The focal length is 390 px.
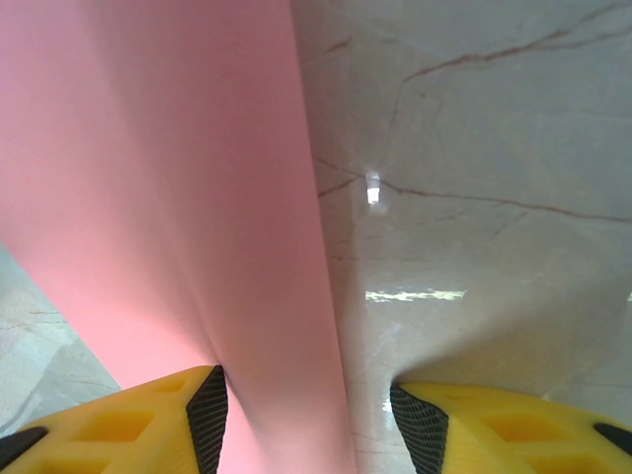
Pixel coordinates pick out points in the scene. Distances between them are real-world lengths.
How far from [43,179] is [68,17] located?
3.6 centimetres

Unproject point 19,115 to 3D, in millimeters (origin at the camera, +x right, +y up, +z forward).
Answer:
(-49, 21, 65)

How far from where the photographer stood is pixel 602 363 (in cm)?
6.1

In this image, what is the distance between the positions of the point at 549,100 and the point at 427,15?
0.59 inches

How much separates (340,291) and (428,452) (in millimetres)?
42

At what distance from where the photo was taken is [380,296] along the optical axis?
65mm

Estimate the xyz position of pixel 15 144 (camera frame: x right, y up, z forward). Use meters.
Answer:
(-0.054, 0.017, 0.070)

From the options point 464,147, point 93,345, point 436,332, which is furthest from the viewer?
point 93,345

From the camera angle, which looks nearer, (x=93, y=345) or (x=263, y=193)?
(x=263, y=193)

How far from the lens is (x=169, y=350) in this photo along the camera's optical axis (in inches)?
3.98

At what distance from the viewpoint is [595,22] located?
34 mm

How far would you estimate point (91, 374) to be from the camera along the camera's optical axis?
13.5 centimetres

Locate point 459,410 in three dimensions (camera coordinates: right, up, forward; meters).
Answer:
(0.026, -0.030, 0.067)

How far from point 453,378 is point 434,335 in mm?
14

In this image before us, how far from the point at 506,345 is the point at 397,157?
0.129 ft

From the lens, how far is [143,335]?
0.101m

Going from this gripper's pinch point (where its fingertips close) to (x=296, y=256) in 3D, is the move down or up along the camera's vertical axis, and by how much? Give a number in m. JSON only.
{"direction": "up", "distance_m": 0.032}

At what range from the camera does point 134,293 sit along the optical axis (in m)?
0.089

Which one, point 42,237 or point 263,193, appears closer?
point 263,193

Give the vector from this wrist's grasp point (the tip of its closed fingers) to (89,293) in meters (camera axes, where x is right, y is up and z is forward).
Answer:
(-0.057, 0.021, 0.004)

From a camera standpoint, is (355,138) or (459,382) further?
(459,382)

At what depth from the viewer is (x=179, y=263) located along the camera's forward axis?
0.075 m

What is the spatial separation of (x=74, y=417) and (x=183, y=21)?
0.217 feet

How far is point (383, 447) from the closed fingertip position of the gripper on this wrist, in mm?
31

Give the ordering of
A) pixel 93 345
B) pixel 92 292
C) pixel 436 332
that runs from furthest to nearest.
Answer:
pixel 93 345 > pixel 92 292 > pixel 436 332

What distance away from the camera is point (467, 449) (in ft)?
0.198

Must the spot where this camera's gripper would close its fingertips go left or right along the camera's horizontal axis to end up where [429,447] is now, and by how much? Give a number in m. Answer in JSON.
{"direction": "right", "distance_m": 0.023}
